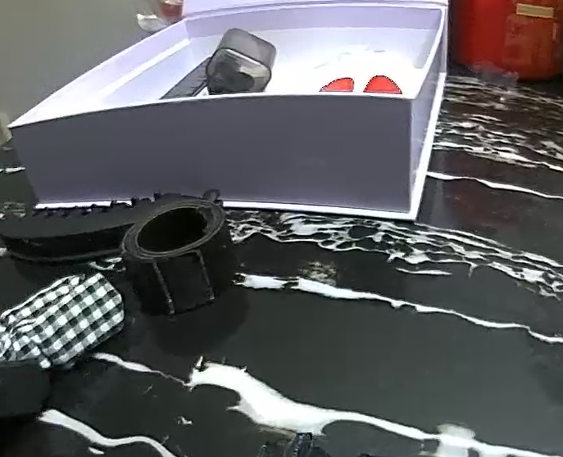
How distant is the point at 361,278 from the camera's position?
0.192m

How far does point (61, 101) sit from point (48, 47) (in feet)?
1.969

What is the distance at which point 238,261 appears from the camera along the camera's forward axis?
21.2 cm

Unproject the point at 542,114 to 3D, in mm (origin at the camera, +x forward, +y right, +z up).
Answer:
(314, 174, 90)

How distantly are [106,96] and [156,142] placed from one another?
131 millimetres

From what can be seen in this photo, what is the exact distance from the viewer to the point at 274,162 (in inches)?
8.90

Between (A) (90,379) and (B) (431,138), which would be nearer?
(A) (90,379)

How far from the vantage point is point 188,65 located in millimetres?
437

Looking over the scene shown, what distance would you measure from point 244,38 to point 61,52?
1.846 ft

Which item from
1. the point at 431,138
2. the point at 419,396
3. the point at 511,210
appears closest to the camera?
the point at 419,396

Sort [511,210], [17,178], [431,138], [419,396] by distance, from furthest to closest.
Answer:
[17,178] → [431,138] → [511,210] → [419,396]

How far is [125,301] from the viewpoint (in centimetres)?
20.2

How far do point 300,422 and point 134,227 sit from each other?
0.346ft

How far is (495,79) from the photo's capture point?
363mm

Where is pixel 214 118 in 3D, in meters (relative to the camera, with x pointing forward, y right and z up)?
(0.222, -0.030, 0.050)

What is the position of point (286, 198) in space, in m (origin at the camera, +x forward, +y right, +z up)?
(0.236, 0.002, 0.014)

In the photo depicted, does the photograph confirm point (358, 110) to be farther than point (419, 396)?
Yes

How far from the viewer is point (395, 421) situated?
13.8 cm

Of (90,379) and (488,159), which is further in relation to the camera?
(488,159)

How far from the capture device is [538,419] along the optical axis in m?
0.130

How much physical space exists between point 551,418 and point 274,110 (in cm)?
15.8

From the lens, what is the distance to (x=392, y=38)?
38.0cm

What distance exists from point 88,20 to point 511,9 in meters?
0.637
